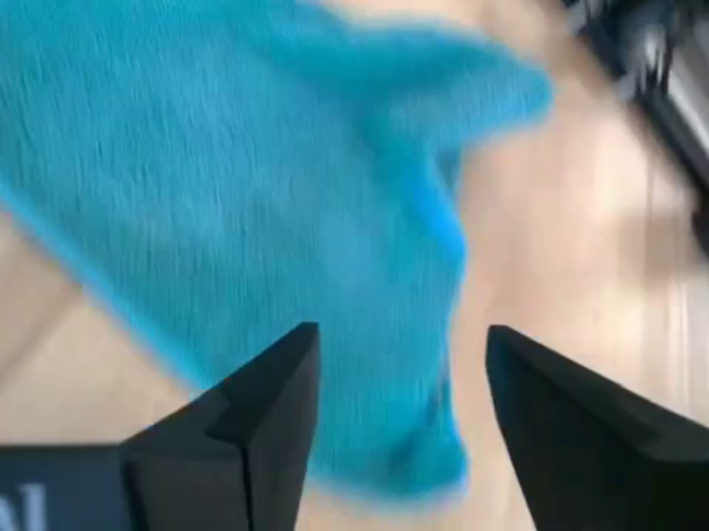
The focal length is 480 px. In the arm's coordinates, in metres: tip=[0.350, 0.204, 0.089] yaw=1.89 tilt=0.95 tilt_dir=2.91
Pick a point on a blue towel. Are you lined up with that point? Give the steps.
Blue towel: at (213, 140)
Where the gripper would land if lowered vertically: (236, 398)
Error right in the picture ~ -0.027 m
Error up in the picture ~ 0.107 m
Picture right, in the arm's axes = (cos(yaw), sin(yaw)) = (cos(1.89), sin(1.89)) = (-0.314, 0.949)
Picture up, in the arm's axes = (-sin(yaw), cos(yaw)) = (-0.949, -0.314)
Move = error right * picture right + error up * picture up = -0.027 * (-0.314, 0.949) + 0.107 * (-0.949, -0.314) = (-0.093, -0.059) m
Target = tip + move = (0.350, 0.204) + (-0.093, -0.059) = (0.257, 0.145) m
Length of the move = sqrt((-0.093)**2 + (-0.059)**2) = 0.110 m
Lined up (within 0.02 m)? 0.110 >= 0.02, so no
